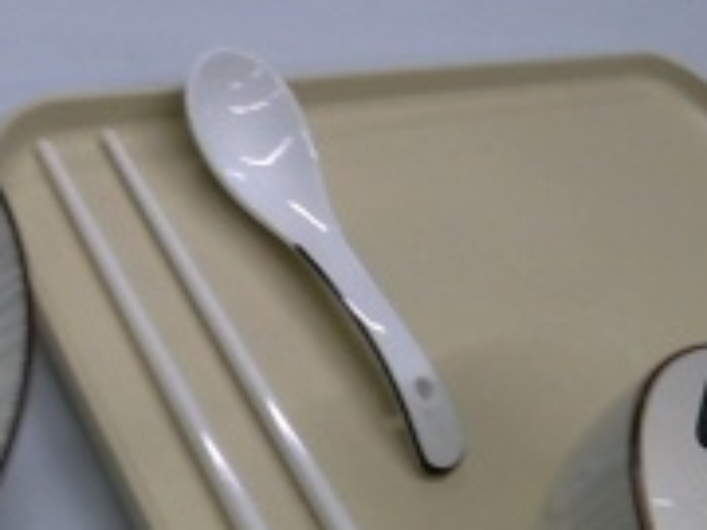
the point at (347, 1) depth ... 36.5 cm.
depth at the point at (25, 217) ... 20.4 cm.
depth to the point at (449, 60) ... 37.3 cm.
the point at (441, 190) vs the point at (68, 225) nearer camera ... The point at (68, 225).
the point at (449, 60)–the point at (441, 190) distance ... 9.6 cm.
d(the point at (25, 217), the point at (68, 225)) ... 1.1 cm.
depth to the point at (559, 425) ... 25.5 cm.
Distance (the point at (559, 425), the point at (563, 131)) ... 15.7 cm.
